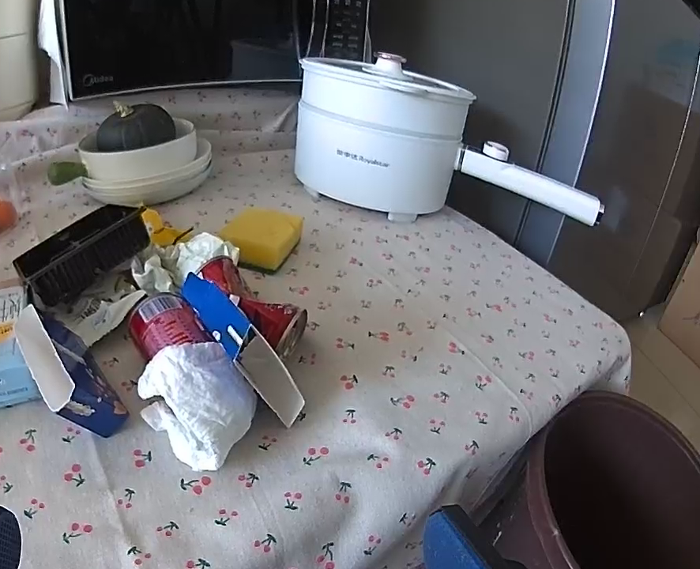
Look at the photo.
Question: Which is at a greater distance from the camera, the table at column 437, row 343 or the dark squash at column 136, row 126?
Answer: dark squash

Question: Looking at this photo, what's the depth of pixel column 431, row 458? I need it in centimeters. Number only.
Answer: 29.9

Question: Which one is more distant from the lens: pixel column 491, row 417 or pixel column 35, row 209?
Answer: pixel column 35, row 209

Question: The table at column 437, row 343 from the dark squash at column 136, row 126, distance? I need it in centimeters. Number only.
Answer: 42.7

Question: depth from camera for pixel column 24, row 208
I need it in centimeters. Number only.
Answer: 51.7

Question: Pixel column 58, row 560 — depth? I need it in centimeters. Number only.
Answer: 19.4

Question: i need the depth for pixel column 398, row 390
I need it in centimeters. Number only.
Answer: 34.8

